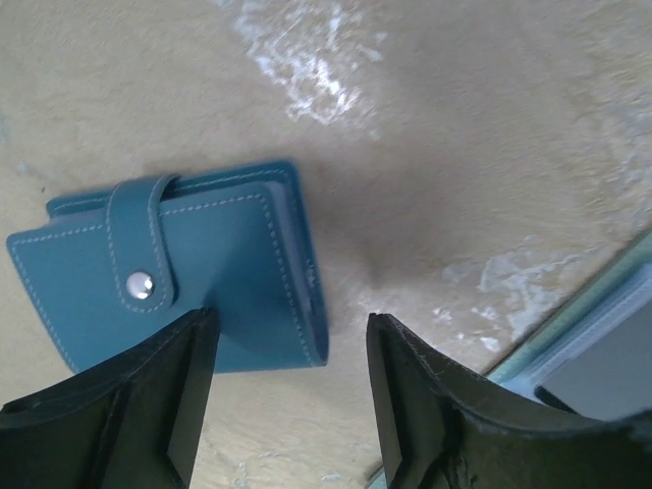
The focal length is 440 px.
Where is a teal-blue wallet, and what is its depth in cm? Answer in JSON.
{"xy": [159, 247], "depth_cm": 14.5}
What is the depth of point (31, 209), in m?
0.183
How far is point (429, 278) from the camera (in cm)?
16.2
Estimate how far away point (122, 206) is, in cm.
14.5
